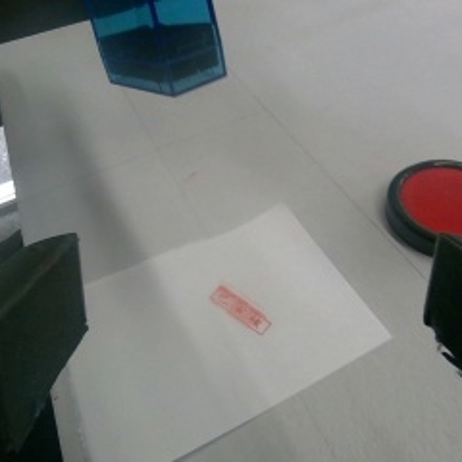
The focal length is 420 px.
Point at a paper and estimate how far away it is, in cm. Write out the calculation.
Position in the image: (235, 318)
Edge pixels: (77, 399), (335, 269)
Size in the image = √((335 - 77)² + (399 - 269)²) = 289 px
Real size ≈ 14.8 cm
Distance = focal length × real size / size in the image = 420 × 14.8 / 289 = 21.5 cm
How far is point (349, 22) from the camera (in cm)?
39.7
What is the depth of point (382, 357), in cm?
19.8
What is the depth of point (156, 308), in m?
0.227
